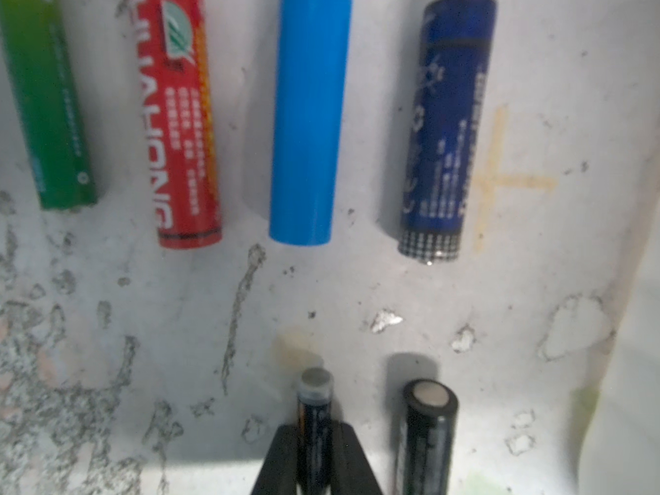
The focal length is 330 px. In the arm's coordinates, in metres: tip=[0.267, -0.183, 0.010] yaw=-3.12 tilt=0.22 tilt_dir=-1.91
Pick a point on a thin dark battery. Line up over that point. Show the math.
Thin dark battery: at (315, 385)
Where the gripper would land: (315, 424)
Gap right in the picture ≈ -0.001 m
Gap up in the picture ≈ 0.017 m
Picture right, in the arm's axes = (cos(yaw), sin(yaw)) = (cos(-3.12), sin(-3.12)) = (-1.000, -0.022)
Picture up, in the arm's axes = (-sin(yaw), cos(yaw)) = (0.022, -1.000)
Move = gap right × picture right + gap up × picture up = -0.001 × (-1.000, -0.022) + 0.017 × (0.022, -1.000) = (0.001, -0.017) m
New position = tip + move = (0.267, -0.183) + (0.001, -0.017) = (0.268, -0.200) m
Distance to move = √(0.001² + (-0.017)²) = 0.017 m
Lined up to begin with (within 0.02 m)? 0.017 < 0.02, so yes
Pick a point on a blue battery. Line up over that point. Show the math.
Blue battery: at (457, 32)
Where the gripper would land: (315, 424)
Gap right in the picture ≈ 0.025 m
Gap up in the picture ≈ 0.091 m
Picture right, in the arm's axes = (cos(yaw), sin(yaw)) = (cos(-3.12), sin(-3.12)) = (-1.000, -0.022)
Picture up, in the arm's axes = (-sin(yaw), cos(yaw)) = (0.022, -1.000)
Move = gap right × picture right + gap up × picture up = 0.025 × (-1.000, -0.022) + 0.091 × (0.022, -1.000) = (-0.023, -0.092) m
New position = tip + move = (0.267, -0.183) + (-0.023, -0.092) = (0.244, -0.275) m
Distance to move = √((-0.023)² + (-0.092)²) = 0.095 m
Lined up to begin with (within 0.02 m)? 0.095 ≥ 0.02, so no
